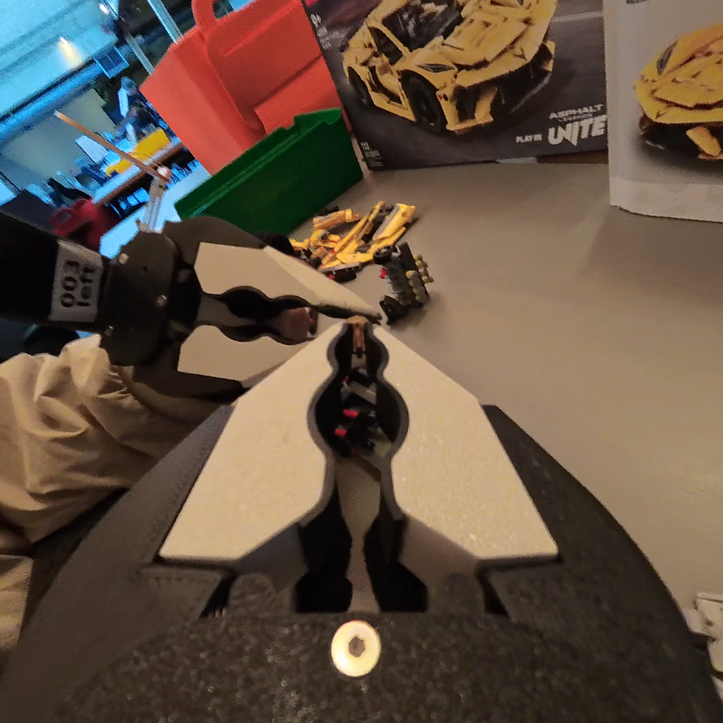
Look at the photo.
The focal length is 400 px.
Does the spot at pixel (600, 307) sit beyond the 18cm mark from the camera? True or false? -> True
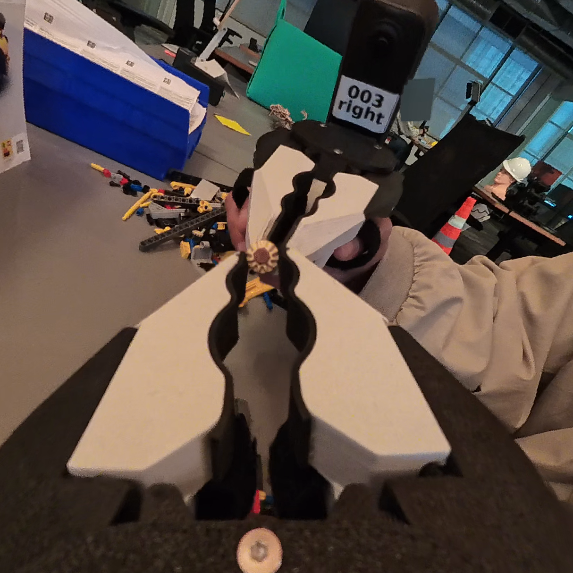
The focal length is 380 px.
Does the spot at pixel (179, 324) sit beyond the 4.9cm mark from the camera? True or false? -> True
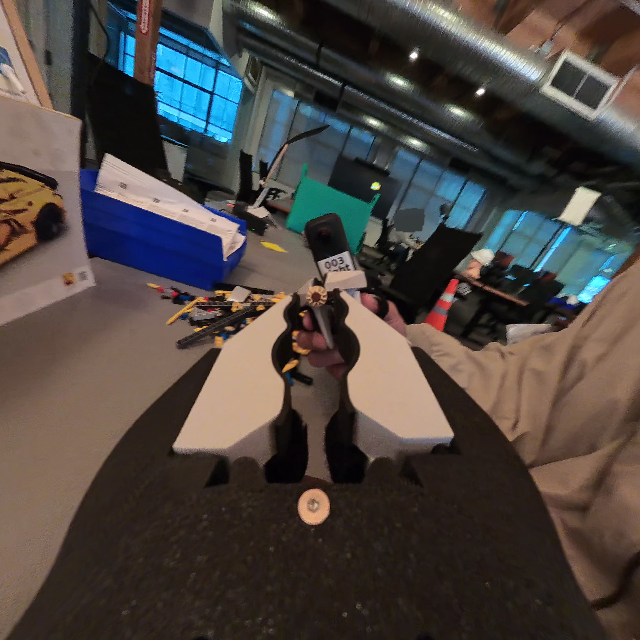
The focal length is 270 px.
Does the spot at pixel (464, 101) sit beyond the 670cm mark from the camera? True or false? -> False
